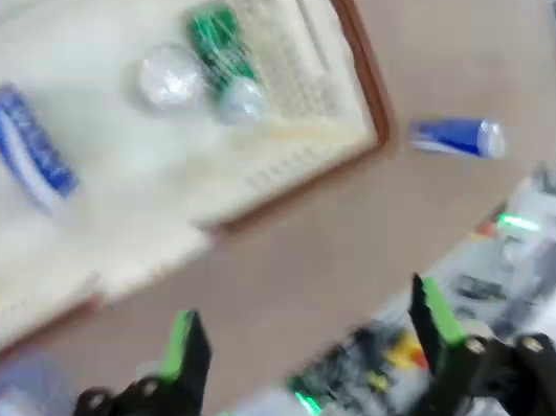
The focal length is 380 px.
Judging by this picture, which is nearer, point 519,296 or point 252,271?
point 252,271

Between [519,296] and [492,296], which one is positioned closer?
[492,296]

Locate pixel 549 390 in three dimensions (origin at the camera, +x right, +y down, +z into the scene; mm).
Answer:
(73, 50, 76)

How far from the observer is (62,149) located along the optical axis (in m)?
0.35

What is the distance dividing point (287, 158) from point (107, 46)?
23.1 centimetres

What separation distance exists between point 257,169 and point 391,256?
0.34 m

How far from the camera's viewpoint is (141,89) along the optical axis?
14.56 inches

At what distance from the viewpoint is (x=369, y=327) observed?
0.76 meters

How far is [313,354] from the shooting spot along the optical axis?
55.1 cm

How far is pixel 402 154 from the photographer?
1.792ft

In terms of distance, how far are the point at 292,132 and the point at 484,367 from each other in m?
0.33

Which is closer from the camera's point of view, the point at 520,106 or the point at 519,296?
the point at 520,106

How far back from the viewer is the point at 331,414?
0.68 m

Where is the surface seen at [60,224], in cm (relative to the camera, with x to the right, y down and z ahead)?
(-23.5, 1.8, 36.3)

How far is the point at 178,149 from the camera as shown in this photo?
40.6cm

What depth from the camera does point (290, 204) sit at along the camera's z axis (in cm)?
24.8

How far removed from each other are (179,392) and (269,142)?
1.113 ft
